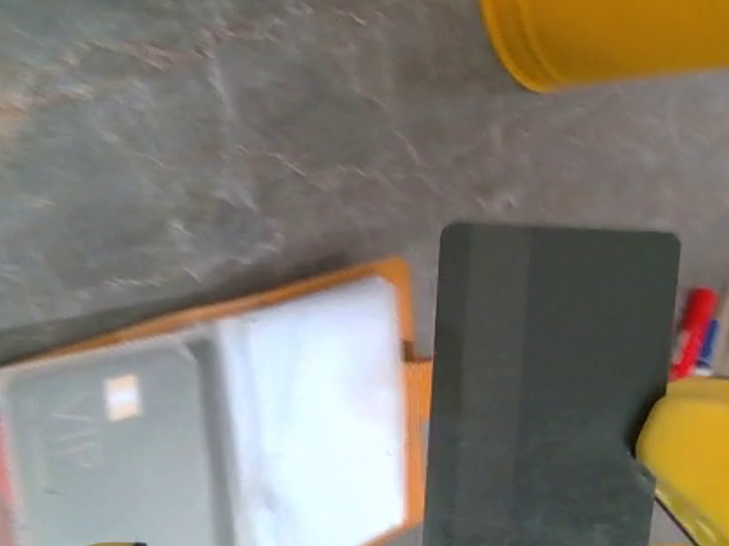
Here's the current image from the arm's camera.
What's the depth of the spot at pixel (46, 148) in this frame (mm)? I'd say 166 mm.
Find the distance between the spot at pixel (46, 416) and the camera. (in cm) 16.0 cm from the camera.
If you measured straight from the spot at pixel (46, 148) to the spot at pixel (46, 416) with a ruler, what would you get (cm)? 6.3 cm or so.
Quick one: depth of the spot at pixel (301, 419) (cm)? Roughly 21.5 cm.
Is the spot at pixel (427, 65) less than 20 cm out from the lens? no
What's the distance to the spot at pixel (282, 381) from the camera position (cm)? It's 20.9 cm away.
